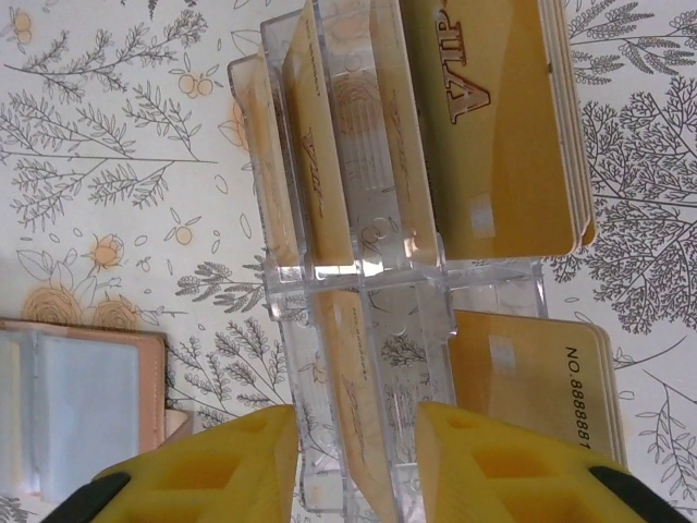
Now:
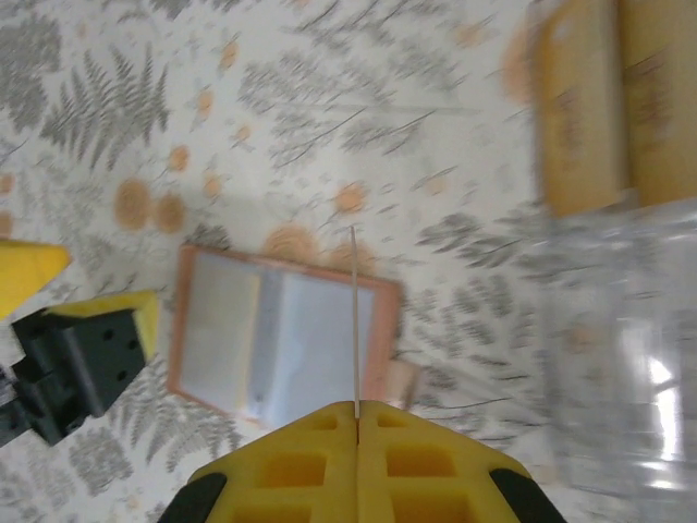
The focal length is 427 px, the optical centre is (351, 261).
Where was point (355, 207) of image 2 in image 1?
[112, 261]
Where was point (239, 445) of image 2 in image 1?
[25, 522]
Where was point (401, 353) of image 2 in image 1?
[175, 402]
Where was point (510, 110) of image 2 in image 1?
[240, 161]
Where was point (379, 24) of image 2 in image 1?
[109, 69]
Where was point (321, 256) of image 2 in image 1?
[85, 314]
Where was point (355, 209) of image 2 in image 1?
[112, 263]
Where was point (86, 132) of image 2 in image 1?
out of view
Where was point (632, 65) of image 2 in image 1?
[304, 136]
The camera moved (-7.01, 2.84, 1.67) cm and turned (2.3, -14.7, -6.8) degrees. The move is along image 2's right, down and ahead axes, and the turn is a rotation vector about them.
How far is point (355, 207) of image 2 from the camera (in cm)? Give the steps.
Same point in image 1: (112, 261)
Lens distortion: small
Without the rotation = (112, 261) rotated by (-2.3, 14.7, 6.8) degrees = (241, 258)
Parallax in x = 241 - 355 = -114 px
Pixels from centre = 241 - 351 = -110 px
Depth = (focal length * move right - pixels from centre * move ahead) / parallax = (427 * (-7.01) - (-110) * 1.67) / (-114) = (-2993.27 - (-183.7)) / (-114) = -2809.57 / (-114) = 24.6 cm
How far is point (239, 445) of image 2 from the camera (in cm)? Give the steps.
Same point in image 1: (25, 522)
Lens distortion: small
Without the rotation = (25, 522) rotated by (-2.3, 14.7, 6.8) degrees = (144, 475)
Parallax in x = 144 - 239 = -95 px
Pixels from centre = 144 - 351 = -207 px
Depth = (focal length * move right - pixels from centre * move ahead) / parallax = (427 * (-7.01) - (-207) * 1.67) / (-95) = (-2993.27 - (-345.69)) / (-95) = -2647.58 / (-95) = 27.9 cm
